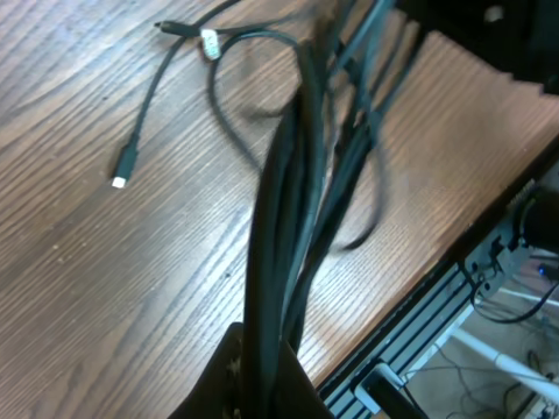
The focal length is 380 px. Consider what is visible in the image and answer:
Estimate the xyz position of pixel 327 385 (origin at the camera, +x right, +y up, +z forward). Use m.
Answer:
(0.050, -0.184, 0.396)

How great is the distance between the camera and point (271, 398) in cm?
6.1

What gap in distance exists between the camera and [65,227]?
27.1 centimetres

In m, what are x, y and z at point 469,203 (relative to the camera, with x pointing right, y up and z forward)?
(0.207, 0.007, 0.421)

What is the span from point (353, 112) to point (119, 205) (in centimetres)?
21.4

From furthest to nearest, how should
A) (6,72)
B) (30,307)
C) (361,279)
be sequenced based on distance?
1. (361,279)
2. (30,307)
3. (6,72)

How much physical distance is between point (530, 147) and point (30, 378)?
54.0 centimetres

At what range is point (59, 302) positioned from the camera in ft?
0.923

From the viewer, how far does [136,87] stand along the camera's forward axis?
26.9 centimetres

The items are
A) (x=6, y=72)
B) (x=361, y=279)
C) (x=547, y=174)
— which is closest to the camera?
(x=6, y=72)

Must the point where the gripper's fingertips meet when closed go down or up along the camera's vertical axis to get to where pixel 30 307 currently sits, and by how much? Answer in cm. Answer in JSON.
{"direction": "down", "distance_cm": 4.0}

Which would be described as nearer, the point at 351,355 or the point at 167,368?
the point at 167,368

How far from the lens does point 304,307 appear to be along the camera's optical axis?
1.196 feet

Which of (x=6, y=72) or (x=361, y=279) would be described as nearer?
(x=6, y=72)

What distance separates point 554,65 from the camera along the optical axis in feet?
0.481

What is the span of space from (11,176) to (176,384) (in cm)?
22.0

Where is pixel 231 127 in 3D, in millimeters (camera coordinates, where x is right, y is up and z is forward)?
(-39, 66, 302)

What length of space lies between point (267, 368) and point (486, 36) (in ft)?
0.579

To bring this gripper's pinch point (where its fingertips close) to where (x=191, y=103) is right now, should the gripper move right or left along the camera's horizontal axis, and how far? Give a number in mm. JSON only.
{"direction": "left", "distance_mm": 62}

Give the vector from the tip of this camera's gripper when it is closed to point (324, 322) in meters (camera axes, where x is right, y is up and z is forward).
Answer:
(0.050, -0.080, 0.288)

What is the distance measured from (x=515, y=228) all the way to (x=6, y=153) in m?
0.470

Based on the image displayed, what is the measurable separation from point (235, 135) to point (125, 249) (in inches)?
4.97

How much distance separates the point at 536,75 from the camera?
15.5 cm

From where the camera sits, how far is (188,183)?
0.981 ft

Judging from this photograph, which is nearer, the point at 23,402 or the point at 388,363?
the point at 23,402

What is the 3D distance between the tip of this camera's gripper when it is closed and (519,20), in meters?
0.165

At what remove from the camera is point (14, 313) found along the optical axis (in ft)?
0.887
